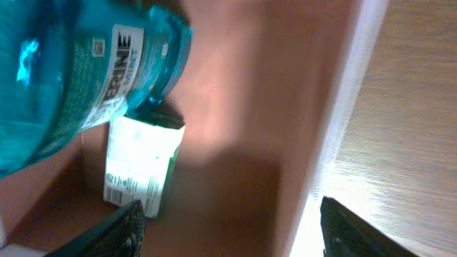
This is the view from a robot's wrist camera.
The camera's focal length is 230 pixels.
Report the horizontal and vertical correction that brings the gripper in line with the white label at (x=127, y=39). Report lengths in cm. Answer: left by 4.2, up by 6.5
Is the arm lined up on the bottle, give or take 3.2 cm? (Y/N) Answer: N.
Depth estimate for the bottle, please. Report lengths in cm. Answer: 8.1
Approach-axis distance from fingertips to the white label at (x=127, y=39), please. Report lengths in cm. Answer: 3.2
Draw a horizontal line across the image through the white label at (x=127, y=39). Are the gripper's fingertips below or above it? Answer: Below.
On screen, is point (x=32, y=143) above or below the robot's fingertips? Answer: Above.
